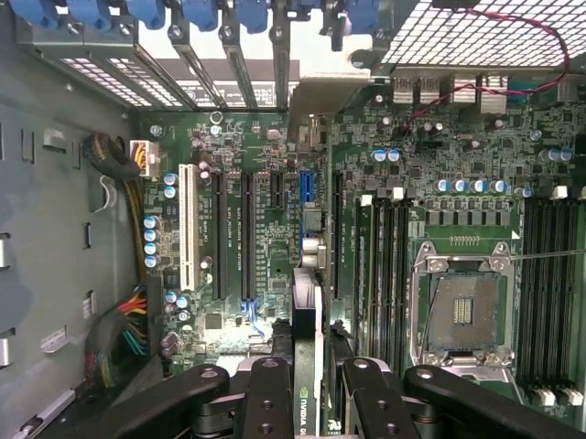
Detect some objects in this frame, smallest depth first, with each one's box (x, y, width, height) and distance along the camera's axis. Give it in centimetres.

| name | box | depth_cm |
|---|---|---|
| white PCI slot | [179, 165, 20, 126] | 24.4 |
| black PCIe slot | [241, 173, 15, 128] | 24.9 |
| black RAM slot | [270, 171, 15, 38] | 24.9 |
| black PCIe slot | [332, 172, 11, 127] | 25.0 |
| black PCIe slot | [212, 173, 16, 127] | 25.2 |
| blue connector | [299, 171, 16, 85] | 25.3 |
| green motherboard | [139, 104, 447, 302] | 25.8 |
| black PCIe slot | [392, 203, 17, 174] | 25.9 |
| black PCIe slot | [353, 198, 11, 158] | 26.0 |

